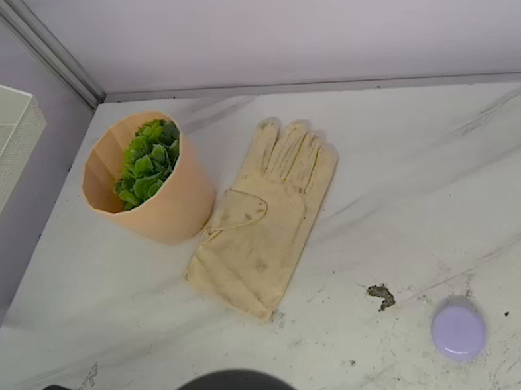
the green plant span: 11 centimetres
depth reading for the green plant: 51 centimetres
nearest pick (the beige glove, the closed lilac charging case): The closed lilac charging case
